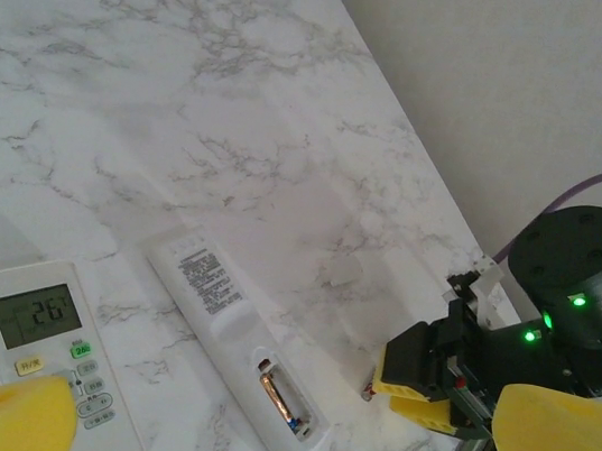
If the next step is backing off from the white remote control, which way, right or left in the camera image, should the gripper head?
A: left
B: right
B
Taking the white remote control as zero, is the gripper's sideways error toward the camera's right or left?
A: left
B: right
B
